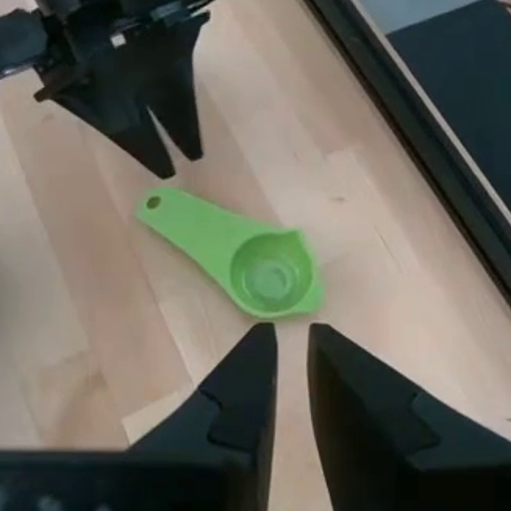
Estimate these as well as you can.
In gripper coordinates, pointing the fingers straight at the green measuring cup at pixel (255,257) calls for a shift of 0.004 meters left and 0.055 meters down.
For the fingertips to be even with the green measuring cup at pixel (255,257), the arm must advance 0.197 meters.
